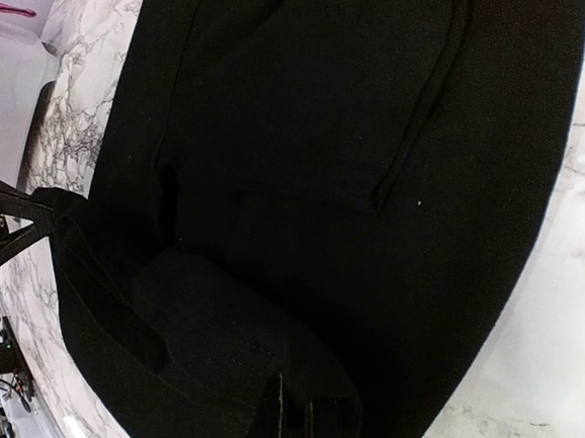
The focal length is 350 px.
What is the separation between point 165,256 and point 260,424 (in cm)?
13.4

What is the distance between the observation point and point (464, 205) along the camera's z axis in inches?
4.40

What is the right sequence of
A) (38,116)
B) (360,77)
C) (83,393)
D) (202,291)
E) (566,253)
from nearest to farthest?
(566,253)
(360,77)
(202,291)
(83,393)
(38,116)

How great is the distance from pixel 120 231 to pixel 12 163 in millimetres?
344

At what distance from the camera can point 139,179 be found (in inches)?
8.42

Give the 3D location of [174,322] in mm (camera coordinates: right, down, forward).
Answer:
(-58, 51, 160)

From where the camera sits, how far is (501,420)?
0.337ft

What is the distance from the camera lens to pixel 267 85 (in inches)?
5.95

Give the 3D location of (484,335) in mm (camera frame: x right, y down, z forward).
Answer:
(68, 41, 106)

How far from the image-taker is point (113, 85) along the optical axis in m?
0.264

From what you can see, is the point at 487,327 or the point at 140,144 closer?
the point at 487,327

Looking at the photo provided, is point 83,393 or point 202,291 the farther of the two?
point 83,393

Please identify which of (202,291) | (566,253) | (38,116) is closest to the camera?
(566,253)

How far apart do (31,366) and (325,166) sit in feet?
1.918

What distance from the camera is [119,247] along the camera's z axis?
0.198 meters

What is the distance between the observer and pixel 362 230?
0.431ft

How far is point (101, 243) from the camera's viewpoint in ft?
0.642

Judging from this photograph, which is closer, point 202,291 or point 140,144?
point 202,291

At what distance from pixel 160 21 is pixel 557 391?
1.005 feet

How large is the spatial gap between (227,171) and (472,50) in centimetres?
12.1

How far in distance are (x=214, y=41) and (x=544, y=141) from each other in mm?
169

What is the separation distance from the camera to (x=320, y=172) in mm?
138

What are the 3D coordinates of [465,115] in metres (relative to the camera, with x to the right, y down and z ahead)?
(0.062, -0.037, 0.111)
